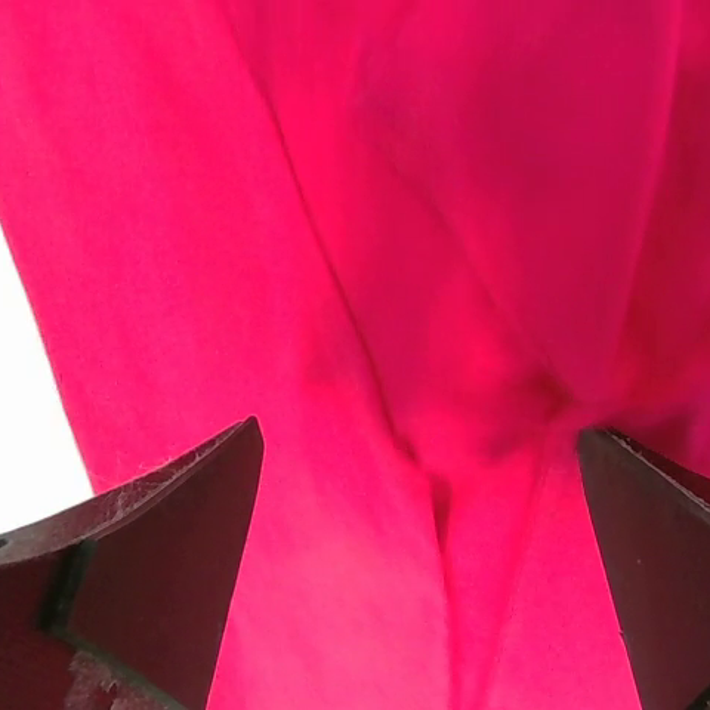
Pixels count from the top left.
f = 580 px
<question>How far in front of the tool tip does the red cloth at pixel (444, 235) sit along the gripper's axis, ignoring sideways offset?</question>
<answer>2.9cm</answer>
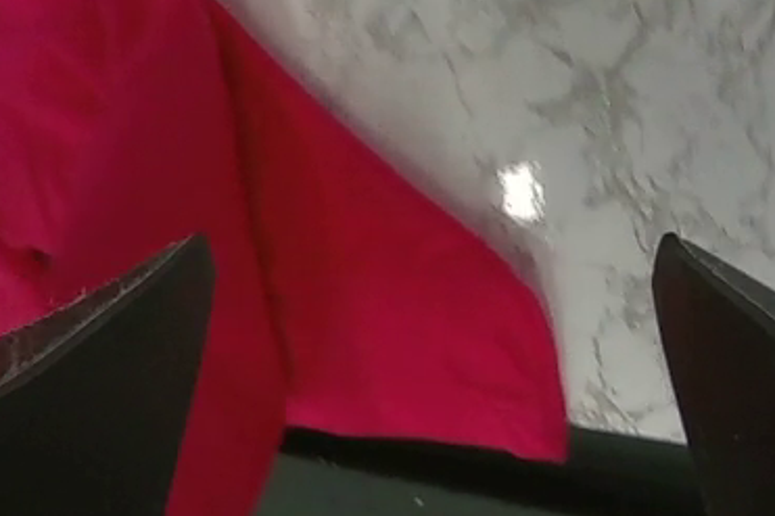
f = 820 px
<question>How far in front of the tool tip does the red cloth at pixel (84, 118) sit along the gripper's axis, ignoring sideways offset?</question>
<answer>12.0cm</answer>
